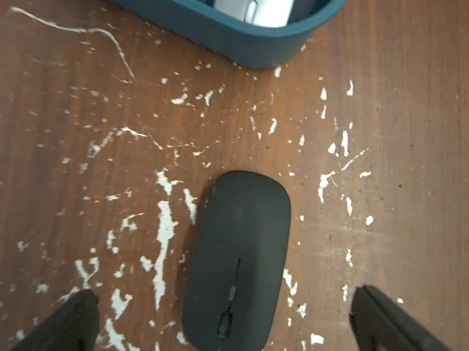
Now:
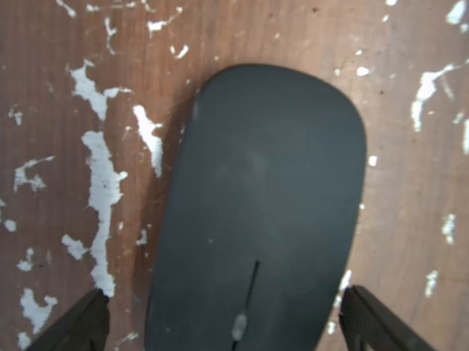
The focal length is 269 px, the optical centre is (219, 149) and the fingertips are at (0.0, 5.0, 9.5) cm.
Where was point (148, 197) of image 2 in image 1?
[187, 235]
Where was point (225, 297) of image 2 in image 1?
[225, 277]
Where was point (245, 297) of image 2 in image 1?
[234, 277]
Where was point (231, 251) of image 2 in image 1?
[227, 253]
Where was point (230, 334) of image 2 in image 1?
[227, 298]
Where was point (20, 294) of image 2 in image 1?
[112, 292]
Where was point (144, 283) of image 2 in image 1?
[181, 287]
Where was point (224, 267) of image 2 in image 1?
[224, 261]
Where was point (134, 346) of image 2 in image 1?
[173, 330]
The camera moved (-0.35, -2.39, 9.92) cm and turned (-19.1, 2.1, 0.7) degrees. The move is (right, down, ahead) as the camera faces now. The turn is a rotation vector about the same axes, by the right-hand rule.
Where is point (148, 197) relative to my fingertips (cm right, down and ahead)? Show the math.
Same point in image 1: (187, 235)
Lens distortion: small, but non-square pixels can throw off triangulation
Depth ≈ 9.7 cm
Right of the camera = (x - centre x) * depth / focal length = (148 - 219) * 9.7 / 269 = -2.6 cm
Down from the camera = (y - centre y) * depth / focal length = (197 - 149) * 9.7 / 269 = 1.7 cm
From the fingertips = (right, down, depth) - fingertips = (-2.6, 1.7, 9.7) - (0.0, 5.0, 9.5) = (-2.6, -3.3, 0.2) cm
Between the fingers? no
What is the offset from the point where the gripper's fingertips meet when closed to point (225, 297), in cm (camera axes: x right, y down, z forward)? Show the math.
Same point in image 1: (225, 277)
Lens distortion: small
Corrected for the turn = (225, 277) rotated by (19.1, -2.1, -0.7) degrees = (216, 179)
Shift in y = 179 - 297 = -118 px
Pixels from centre = 179 - 149 = 30 px
Depth = (focal length * move down - pixels from centre * move ahead) / shift = (269 * (-2.39) - 30 * 9.92) / (-118) = (-642.91 - 297.6) / (-118) = -940.51 / (-118) = 8.0 cm
Right of the camera ≈ 0.2 cm
Down from the camera ≈ 4.1 cm
From the fingertips = (right, down, depth) - fingertips = (0.2, 4.1, 8.0) - (0.0, 5.0, 9.5) = (0.2, -0.9, -1.5) cm
Between the fingers? maybe
